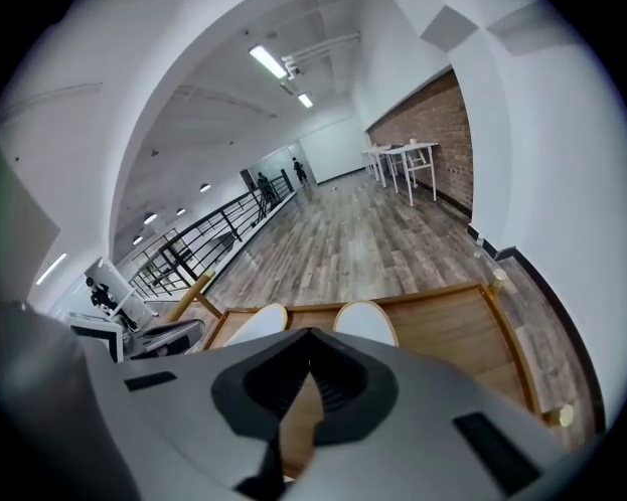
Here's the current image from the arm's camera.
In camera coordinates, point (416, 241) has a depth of 129 centimeters.
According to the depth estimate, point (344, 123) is 422 centimeters from the camera.
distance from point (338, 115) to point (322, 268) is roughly 537 centimeters
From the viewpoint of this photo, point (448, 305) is 21 centimeters away.
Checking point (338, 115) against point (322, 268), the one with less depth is point (322, 268).
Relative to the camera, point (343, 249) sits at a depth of 166 centimeters.
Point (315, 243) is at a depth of 205 centimeters.
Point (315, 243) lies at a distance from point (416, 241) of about 121 centimeters.
